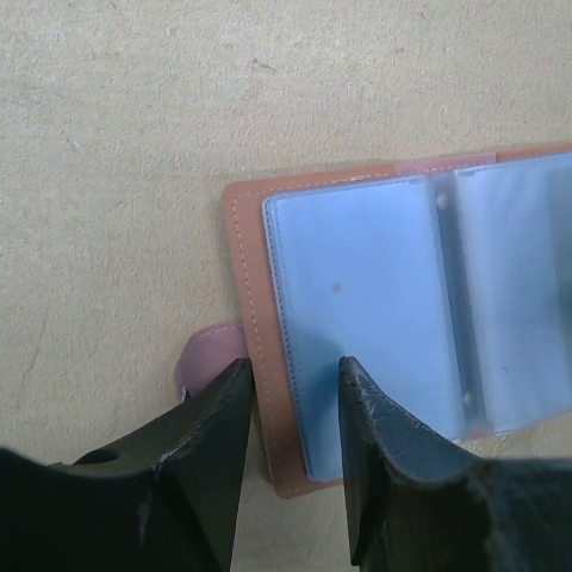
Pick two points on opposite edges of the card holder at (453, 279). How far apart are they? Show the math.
Actual size: about 9.3 cm
Edges: (432, 176), (469, 435)
Apparent size = sqrt((469 - 432)^2 + (435 - 176)^2) = 262 px
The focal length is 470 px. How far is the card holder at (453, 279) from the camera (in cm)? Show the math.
Distance = focal length * actual size / apparent size = 470 * 9.3 / 262 = 16.7 cm
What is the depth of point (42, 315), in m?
0.136
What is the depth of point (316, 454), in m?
0.153
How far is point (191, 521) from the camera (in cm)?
7.1
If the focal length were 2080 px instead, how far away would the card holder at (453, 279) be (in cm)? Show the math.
Distance = focal length * actual size / apparent size = 2080 * 9.3 / 262 = 73.8 cm
